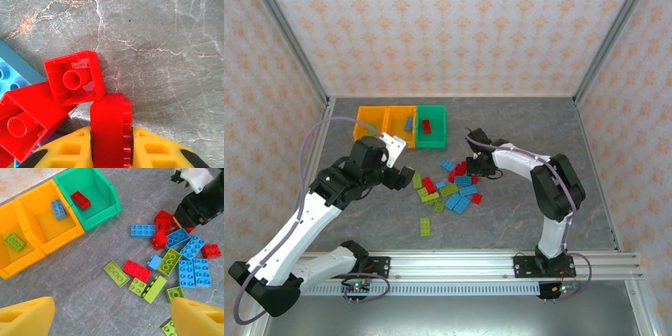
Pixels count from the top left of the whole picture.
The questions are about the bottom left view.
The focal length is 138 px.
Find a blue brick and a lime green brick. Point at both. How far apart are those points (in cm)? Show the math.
Blue brick: at (58, 209), depth: about 41.6 cm
Lime green brick: at (117, 273), depth: about 34.6 cm
Offset across the image: about 25.4 cm
Depth offset = 41.6 - 34.6 = 7.0 cm
Total distance = sqrt(offset across the image^2 + depth offset^2) = sqrt(25.4^2 + 7.0^2) = 26.3 cm
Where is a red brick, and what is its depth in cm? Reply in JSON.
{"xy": [80, 200], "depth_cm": 42.2}
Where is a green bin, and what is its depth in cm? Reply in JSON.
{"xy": [105, 212], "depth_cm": 37.0}
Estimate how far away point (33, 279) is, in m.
0.37
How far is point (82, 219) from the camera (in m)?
0.36
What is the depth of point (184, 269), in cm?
31.7
